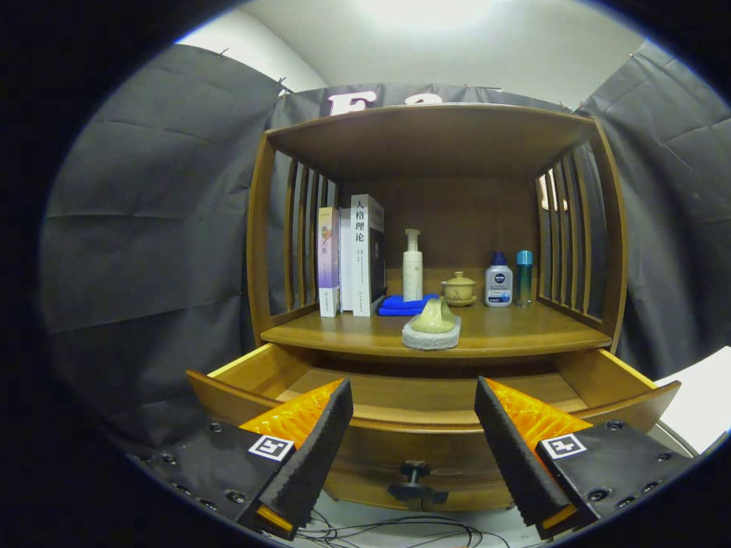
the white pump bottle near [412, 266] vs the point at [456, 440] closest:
the point at [456, 440]
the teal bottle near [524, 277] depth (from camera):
49.4 cm
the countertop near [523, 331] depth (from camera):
32.7 cm
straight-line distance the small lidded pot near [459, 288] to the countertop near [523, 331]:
21.8 cm
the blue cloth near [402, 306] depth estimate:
49.6 cm
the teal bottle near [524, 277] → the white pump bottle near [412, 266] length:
25.6 cm
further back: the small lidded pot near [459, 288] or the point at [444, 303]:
the small lidded pot near [459, 288]
